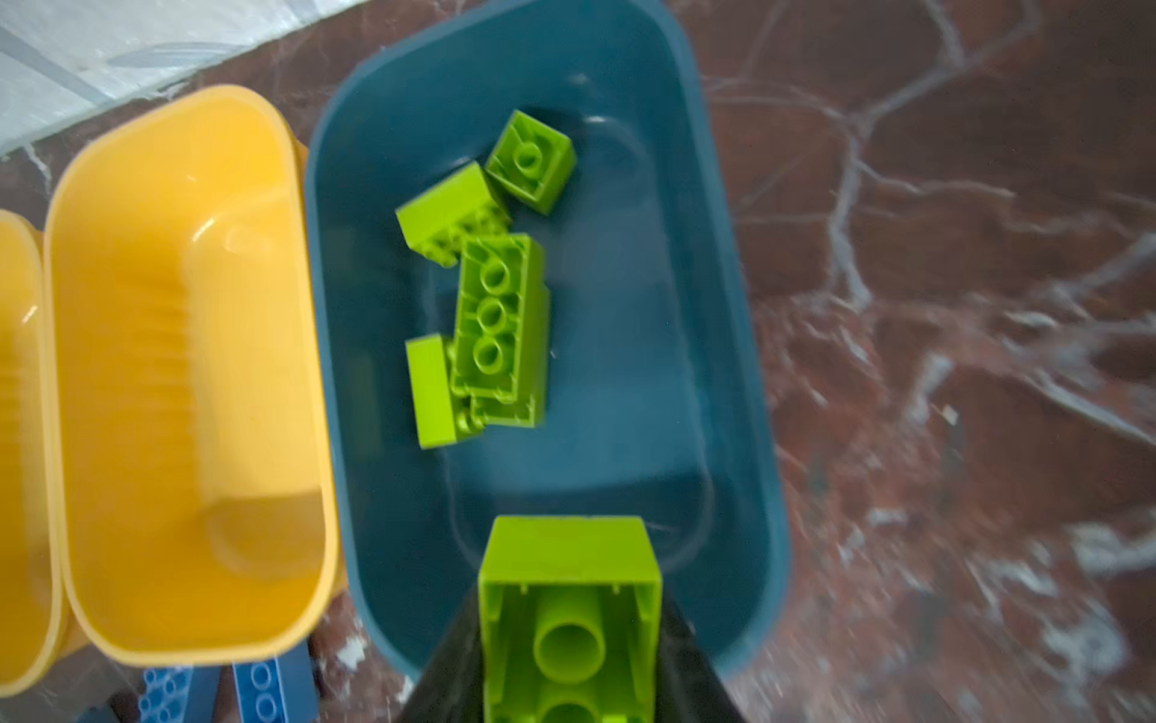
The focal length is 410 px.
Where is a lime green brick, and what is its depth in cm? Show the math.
Position in the image: (459, 209)
Edges: (409, 247), (495, 192)
Apparent size = √((495 − 409)² + (247 − 192)²) = 102 px
Real size ≈ 4.9 cm
Distance = focal length × real size ÷ apparent size = 410 × 4.9 ÷ 102 = 19.7 cm
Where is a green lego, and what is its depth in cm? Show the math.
Position in the image: (531, 161)
Edges: (496, 144), (566, 181)
Apparent size = √((566 − 496)² + (181 − 144)²) = 79 px
Real size ≈ 3.8 cm
Distance = focal length × real size ÷ apparent size = 410 × 3.8 ÷ 79 = 19.7 cm
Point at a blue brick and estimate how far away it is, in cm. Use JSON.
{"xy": [274, 684], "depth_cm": 22.3}
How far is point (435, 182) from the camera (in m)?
0.224
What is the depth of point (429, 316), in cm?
22.4
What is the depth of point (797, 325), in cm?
18.9
